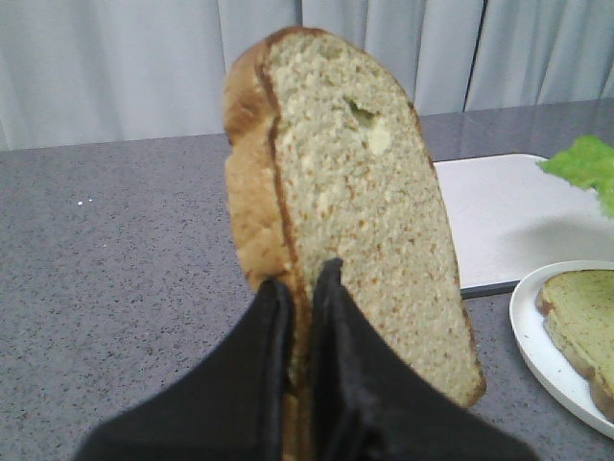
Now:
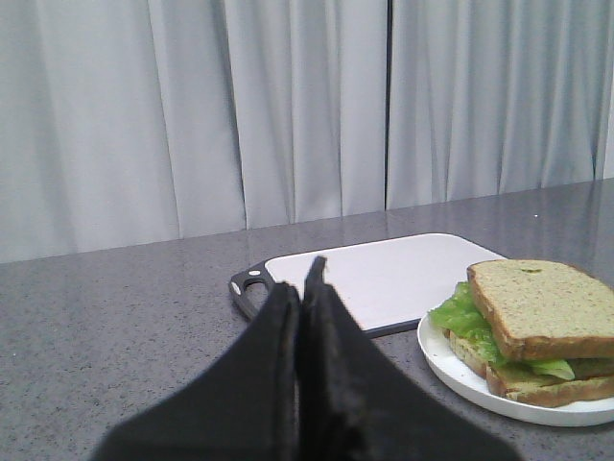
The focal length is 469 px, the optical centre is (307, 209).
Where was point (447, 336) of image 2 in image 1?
[544, 314]
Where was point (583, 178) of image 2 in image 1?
out of view
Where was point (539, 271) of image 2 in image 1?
out of view
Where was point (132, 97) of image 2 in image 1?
out of view
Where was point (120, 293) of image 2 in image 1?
[170, 202]
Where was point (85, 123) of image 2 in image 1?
out of view
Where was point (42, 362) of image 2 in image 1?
[92, 288]
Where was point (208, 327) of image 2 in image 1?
hidden
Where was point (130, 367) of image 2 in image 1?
[184, 306]
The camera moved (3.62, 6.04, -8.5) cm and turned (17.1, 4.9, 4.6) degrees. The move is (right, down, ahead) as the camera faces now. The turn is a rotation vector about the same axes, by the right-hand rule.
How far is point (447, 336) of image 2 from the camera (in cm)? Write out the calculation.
Match in image 1: (544, 314)
Lens distortion: small
Corrected for the turn = (544, 314) rotated by (-17.1, -4.9, -4.6) degrees = (533, 448)
Disparity in y = 448 - 336 = 112 px
Pixels from centre = 448 - 209 = 239 px
Depth = (focal length * move down - pixels from centre * move ahead) / disparity = (469 * 6.04 - 239 * (-8.5)) / 112 = (2832.76 - (-2031.5)) / 112 = 4864.26 / 112 = 43.4 cm
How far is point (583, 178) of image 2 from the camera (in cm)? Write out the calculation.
Match in image 1: out of view, so can't triangulate
Estimated depth ≈ 107.2 cm
